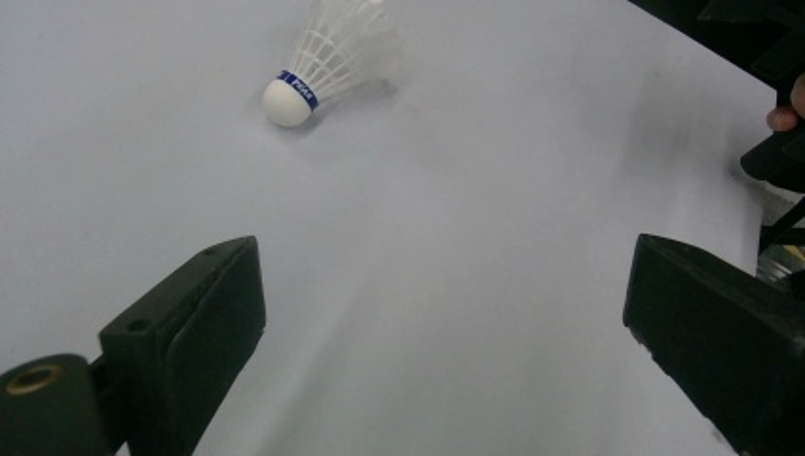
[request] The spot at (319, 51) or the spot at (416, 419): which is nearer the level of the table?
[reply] The spot at (416, 419).
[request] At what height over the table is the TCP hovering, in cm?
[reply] Roughly 9.3cm.
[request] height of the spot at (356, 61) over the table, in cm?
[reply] Roughly 3.1cm.
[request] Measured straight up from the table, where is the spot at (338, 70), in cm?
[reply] Roughly 2.8cm.
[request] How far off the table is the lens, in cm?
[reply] Roughly 19.2cm.
